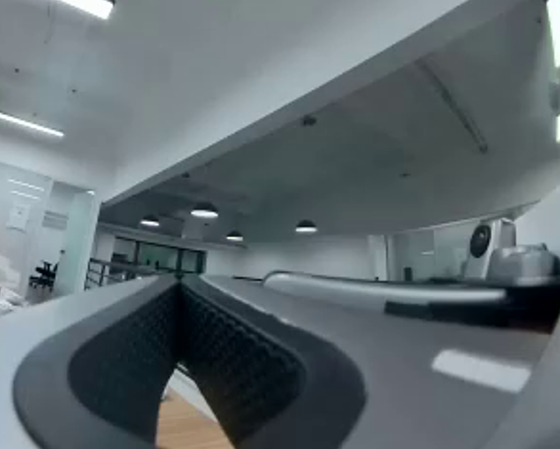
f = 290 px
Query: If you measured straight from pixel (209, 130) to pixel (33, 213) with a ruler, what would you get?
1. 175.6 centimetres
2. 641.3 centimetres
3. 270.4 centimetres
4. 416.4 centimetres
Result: 4.
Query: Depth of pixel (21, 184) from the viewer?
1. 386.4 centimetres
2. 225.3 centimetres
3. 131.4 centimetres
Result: 1.
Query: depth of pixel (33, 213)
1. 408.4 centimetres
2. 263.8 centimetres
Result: 1.
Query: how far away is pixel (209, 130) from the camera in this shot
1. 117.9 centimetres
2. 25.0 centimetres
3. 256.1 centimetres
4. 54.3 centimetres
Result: 3.
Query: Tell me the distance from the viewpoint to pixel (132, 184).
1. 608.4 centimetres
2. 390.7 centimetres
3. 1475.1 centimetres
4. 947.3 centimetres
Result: 2.
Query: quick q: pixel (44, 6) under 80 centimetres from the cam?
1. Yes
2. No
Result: 2.
